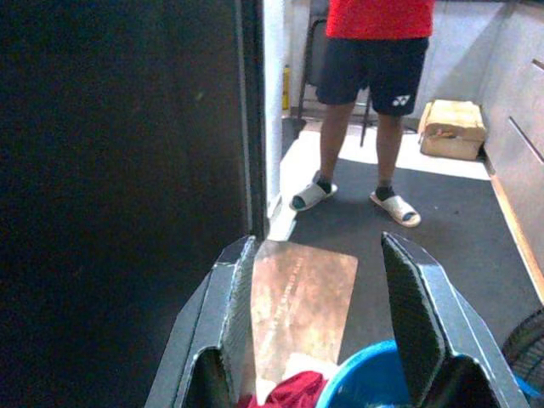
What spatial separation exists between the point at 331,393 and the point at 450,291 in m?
0.411

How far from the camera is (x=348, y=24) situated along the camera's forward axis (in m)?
1.097

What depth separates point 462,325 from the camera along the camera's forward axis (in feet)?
0.235

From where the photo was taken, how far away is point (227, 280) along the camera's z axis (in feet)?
0.272

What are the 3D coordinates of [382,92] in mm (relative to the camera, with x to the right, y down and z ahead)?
(382, -386, 1189)

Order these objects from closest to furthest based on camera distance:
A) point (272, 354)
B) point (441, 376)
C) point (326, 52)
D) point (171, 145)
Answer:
1. point (441, 376)
2. point (171, 145)
3. point (272, 354)
4. point (326, 52)

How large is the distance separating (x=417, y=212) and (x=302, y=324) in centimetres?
74.6

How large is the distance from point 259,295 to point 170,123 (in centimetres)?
94.6

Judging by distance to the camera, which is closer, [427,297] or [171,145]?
[427,297]

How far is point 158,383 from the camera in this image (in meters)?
0.065

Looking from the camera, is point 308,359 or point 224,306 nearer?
point 224,306

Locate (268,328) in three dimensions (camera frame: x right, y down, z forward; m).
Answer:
(-0.013, 0.366, 1.011)

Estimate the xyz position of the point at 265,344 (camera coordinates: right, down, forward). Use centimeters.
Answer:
(-2.0, 39.8, 97.3)

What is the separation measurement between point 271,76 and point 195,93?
90.5 centimetres

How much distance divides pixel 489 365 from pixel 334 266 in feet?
3.824

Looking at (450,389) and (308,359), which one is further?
(308,359)

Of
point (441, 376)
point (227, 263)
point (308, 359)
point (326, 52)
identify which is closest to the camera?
point (441, 376)

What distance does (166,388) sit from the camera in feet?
0.208

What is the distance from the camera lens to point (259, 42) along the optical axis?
95.6 centimetres

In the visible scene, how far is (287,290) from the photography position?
44.07 inches

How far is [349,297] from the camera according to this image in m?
1.096

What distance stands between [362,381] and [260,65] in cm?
83.8

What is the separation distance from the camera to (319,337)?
3.239ft
